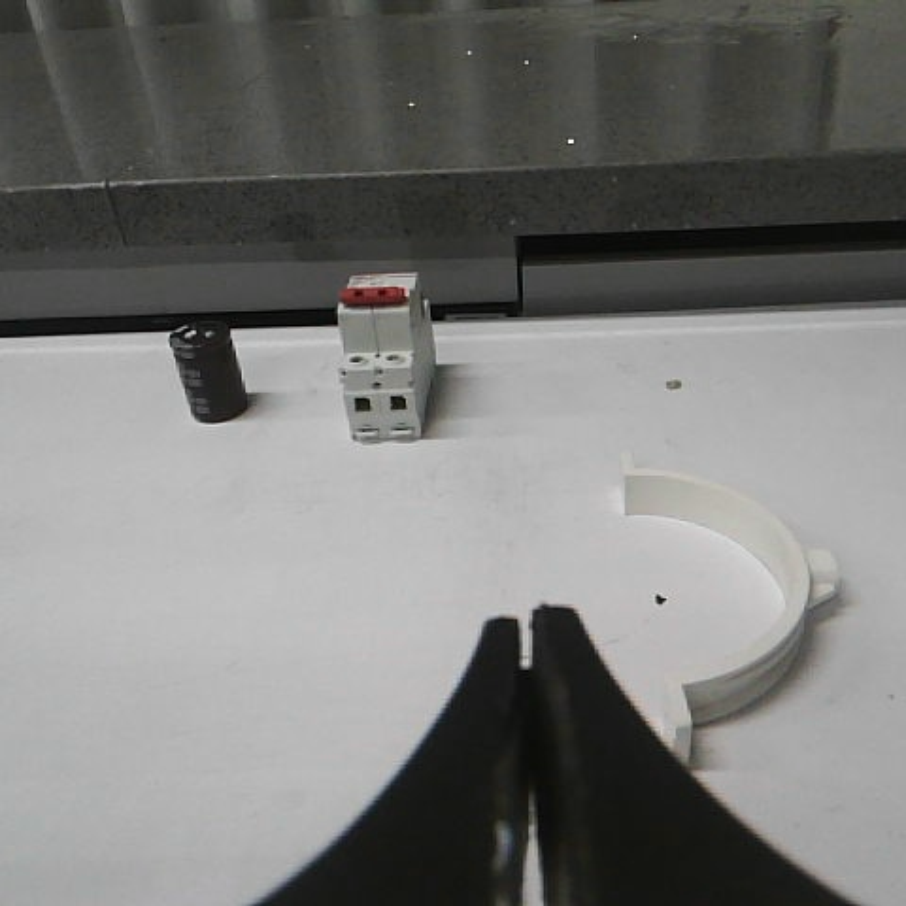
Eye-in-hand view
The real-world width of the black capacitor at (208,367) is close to 28 mm.
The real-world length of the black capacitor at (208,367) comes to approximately 51 mm.
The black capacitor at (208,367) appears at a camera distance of 472 mm.
